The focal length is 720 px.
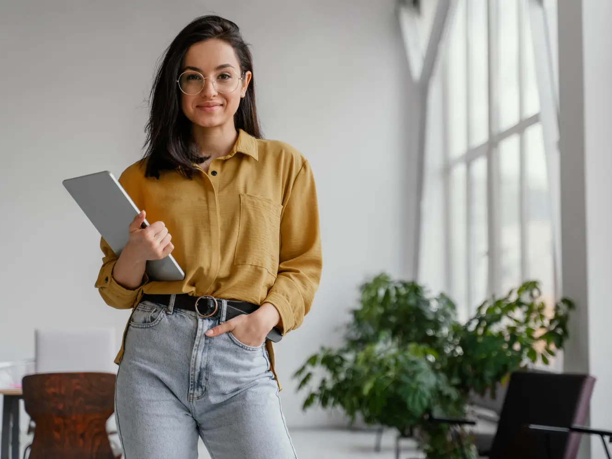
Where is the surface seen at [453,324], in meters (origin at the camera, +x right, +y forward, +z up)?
(0.79, 3.87, -0.51)

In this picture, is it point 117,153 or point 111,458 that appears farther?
point 117,153

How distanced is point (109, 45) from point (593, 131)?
481 centimetres

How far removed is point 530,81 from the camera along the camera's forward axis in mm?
4696

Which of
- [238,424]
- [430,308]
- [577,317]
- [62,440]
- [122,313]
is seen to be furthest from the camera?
[122,313]

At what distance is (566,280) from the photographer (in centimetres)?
334

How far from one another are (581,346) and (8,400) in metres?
2.76

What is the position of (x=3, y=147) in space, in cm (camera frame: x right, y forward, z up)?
(-265, 638, 72)

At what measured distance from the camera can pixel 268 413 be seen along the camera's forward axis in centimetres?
126

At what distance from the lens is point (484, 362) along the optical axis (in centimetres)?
352

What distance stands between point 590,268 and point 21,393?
269cm

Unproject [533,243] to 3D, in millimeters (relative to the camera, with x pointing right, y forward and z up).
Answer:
(1463, 4634, -90)

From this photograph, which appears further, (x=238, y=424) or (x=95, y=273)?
(x=95, y=273)

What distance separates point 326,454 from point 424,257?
220 centimetres

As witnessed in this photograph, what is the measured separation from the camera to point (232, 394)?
1247 mm

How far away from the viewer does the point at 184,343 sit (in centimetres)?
125

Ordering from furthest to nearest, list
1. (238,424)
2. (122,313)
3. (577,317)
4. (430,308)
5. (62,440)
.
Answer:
(122,313) > (430,308) > (577,317) > (62,440) > (238,424)

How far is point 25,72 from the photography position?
649 cm

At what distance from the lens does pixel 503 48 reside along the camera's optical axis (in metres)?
5.15

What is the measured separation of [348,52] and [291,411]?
3.45m

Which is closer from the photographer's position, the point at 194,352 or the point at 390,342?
the point at 194,352

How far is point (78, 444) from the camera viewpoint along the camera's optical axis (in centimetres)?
274

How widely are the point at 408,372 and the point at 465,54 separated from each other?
3419mm
